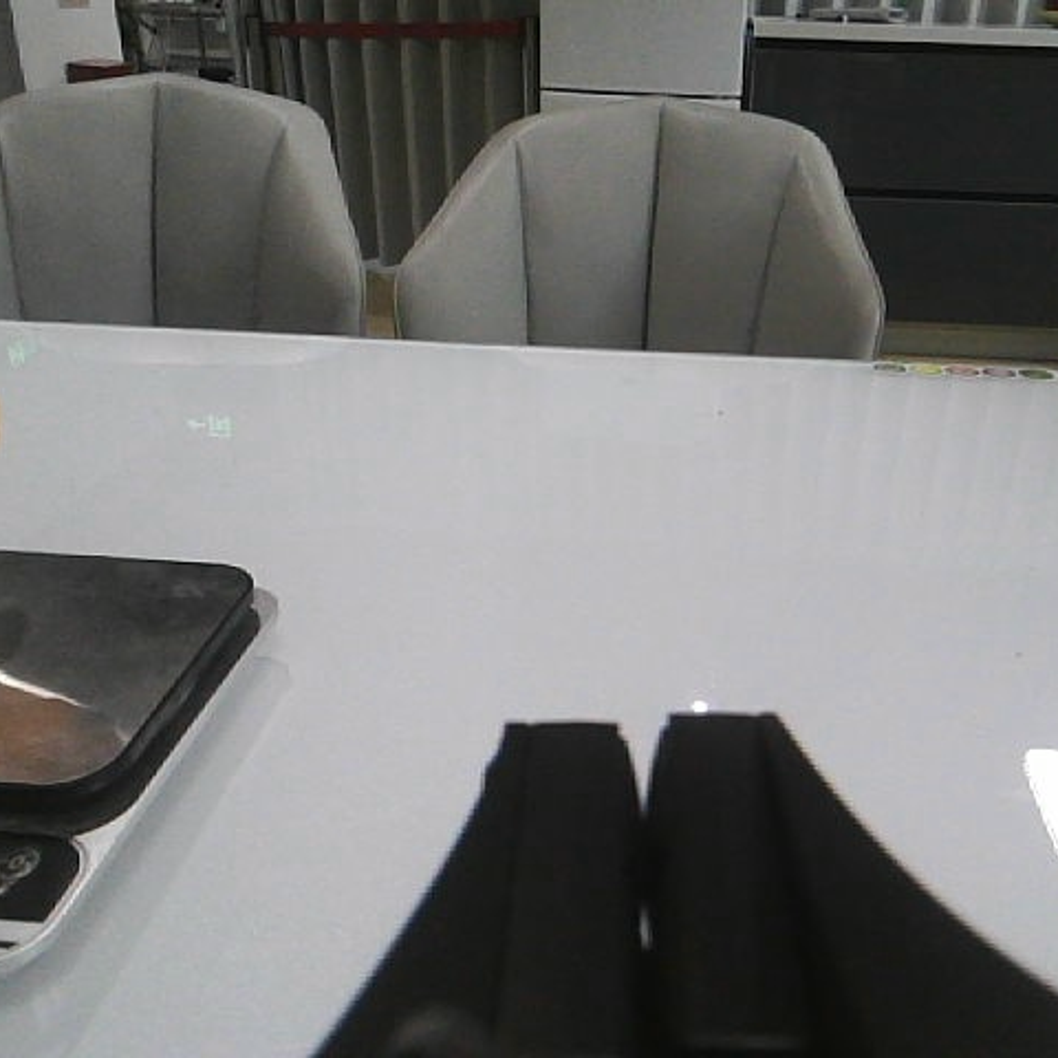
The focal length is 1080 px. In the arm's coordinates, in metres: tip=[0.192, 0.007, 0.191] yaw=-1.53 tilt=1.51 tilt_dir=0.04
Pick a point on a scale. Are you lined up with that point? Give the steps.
Scale: at (51, 686)
Where the gripper would land, going straight down: (645, 801)
Gap right in the image ≈ -0.201 m
Gap up in the image ≈ 0.223 m
Image right, in the arm's axes = (cos(yaw), sin(yaw)) = (cos(-1.53), sin(-1.53)) = (0.041, -0.999)
Image up, in the arm's axes = (-sin(yaw), cos(yaw)) = (0.999, 0.041)
Move = gap right * image right + gap up * image up = -0.201 * (0.041, -0.999) + 0.223 * (0.999, 0.041) = (0.215, 0.210) m
Target = tip + move = (0.192, 0.007) + (0.215, 0.210) = (0.407, 0.217) m
Length of the move = sqrt(0.215^2 + 0.210^2) = 0.301 m
Lined up (within 0.02 m)? 0.301 >= 0.02, so no
